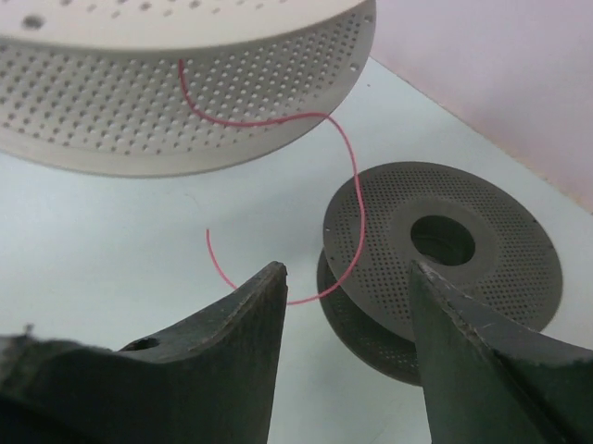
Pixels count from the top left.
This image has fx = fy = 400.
The way the grey spool @ (447,221) must go, vertically in the frame, to land at the white perforated spool @ (81,110) is up.
Best lateral move for the gripper to clear the grey spool @ (447,221): left.
the grey spool @ (447,221) is the destination; in depth from the camera, the white perforated spool @ (81,110) goes farther
